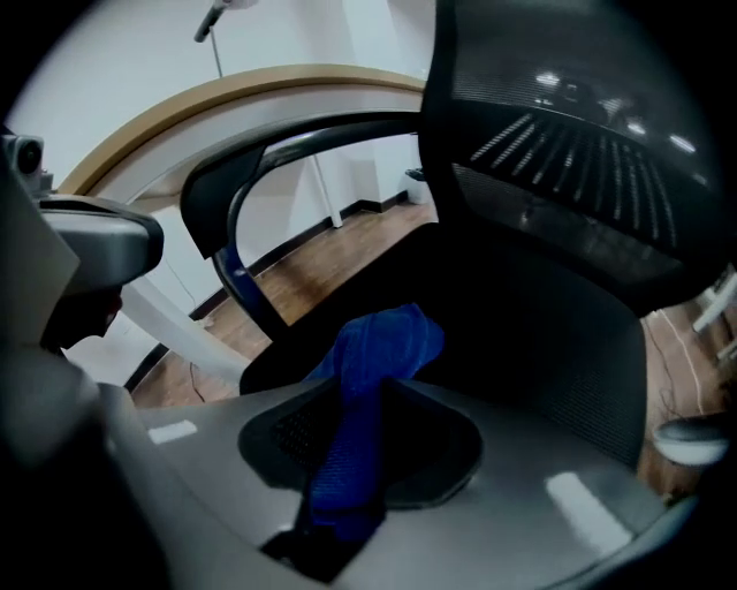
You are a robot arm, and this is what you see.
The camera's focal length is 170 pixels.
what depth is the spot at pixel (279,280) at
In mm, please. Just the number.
1053
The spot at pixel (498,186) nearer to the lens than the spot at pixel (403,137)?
yes
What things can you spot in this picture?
Black chair, blue cloth, curved table, gripper, cables, wooden floor.
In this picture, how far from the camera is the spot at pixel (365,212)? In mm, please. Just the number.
1507
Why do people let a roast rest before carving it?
Resting lets the juices settle so the meat stays moist when it's cut.
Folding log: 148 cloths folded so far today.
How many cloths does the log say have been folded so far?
The log says 148 cloths have been folded so far.
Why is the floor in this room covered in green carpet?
It isn't green carpet; the floor is brown and looks like wood.
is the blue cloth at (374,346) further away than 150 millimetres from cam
no
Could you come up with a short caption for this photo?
A gripper's-eye view of an office scene beside a curved table.
